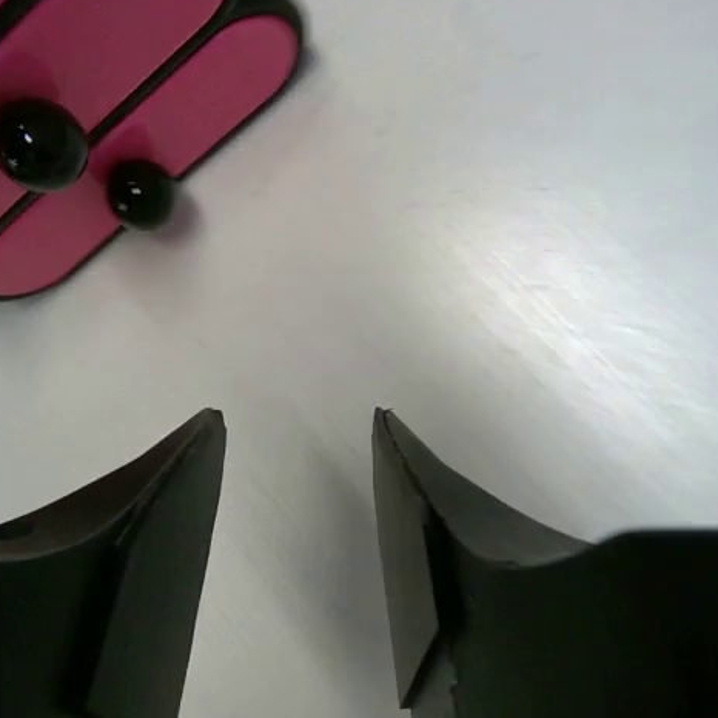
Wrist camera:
Determine if the end effector, advanced 400 mm along its pointing direction, would still be short of the pink drawer seen at (x=234, y=74). Reply YES or NO.
NO
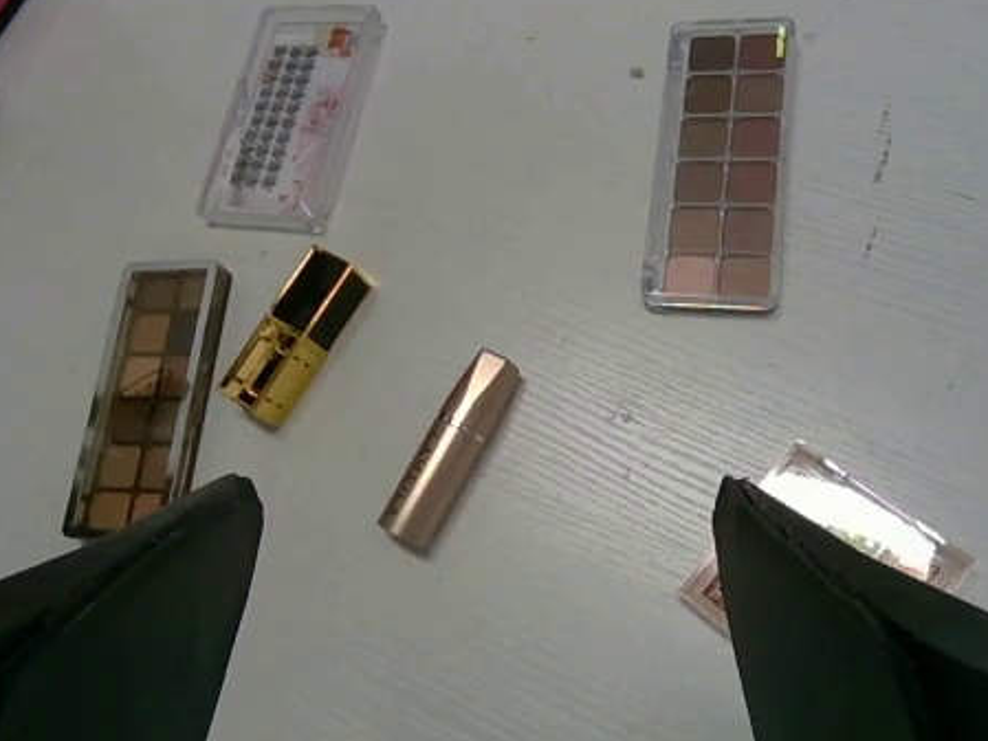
Determine if the end effector, advanced 100 mm along its pointing direction, would still be short of the long brown eyeshadow palette seen at (x=725, y=128). Reply YES or NO.
YES
